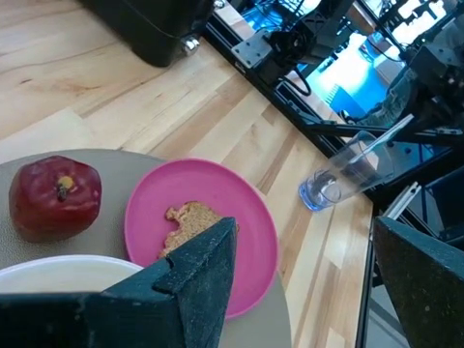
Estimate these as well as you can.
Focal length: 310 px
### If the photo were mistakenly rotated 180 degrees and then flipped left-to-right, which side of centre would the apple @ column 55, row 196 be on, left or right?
Left

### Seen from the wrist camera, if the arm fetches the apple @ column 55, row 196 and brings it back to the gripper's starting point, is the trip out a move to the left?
Yes

